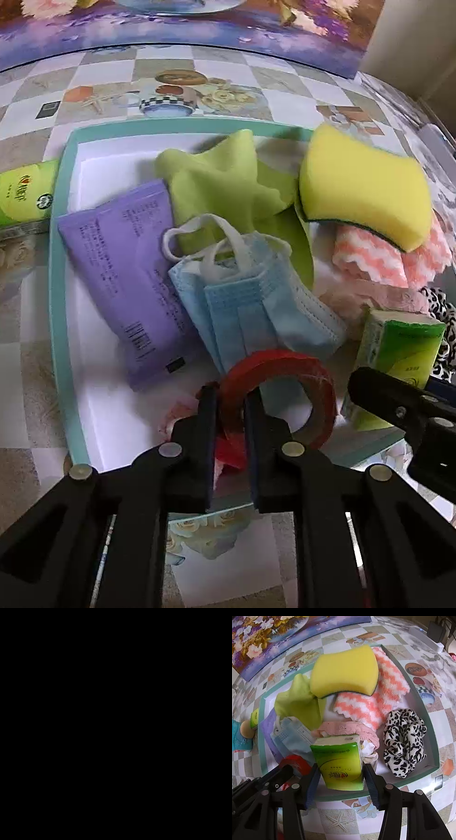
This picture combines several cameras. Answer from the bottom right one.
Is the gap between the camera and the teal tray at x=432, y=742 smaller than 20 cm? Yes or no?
yes
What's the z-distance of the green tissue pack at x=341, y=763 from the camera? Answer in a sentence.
That's 9.7 cm.
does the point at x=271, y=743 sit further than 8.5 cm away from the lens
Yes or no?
yes
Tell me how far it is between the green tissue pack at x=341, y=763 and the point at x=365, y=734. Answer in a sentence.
They're about 3.8 cm apart.
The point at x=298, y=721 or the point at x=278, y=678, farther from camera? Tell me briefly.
The point at x=278, y=678.
